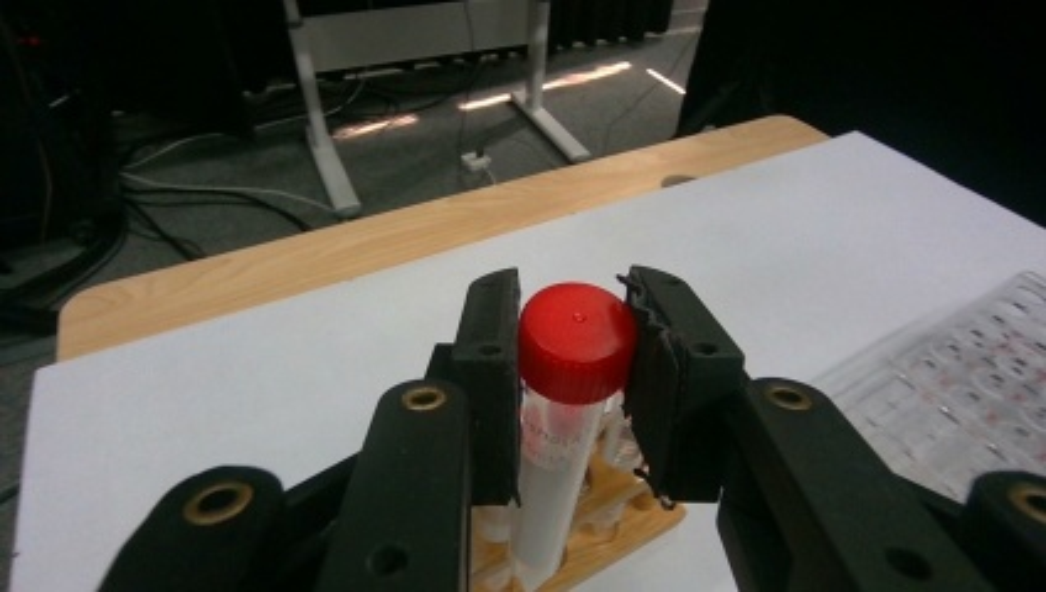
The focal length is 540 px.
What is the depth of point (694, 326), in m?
0.08
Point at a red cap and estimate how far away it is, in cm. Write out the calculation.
Pixel: (576, 321)
Edges: (577, 284), (577, 403)
Size in the image = 403 - 284 = 119 px
True size ≈ 2.0 cm
Depth = focal length × true size / size in the image = 540 × 2.0 / 119 = 9.1 cm
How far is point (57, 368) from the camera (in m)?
0.33
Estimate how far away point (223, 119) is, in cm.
149.0
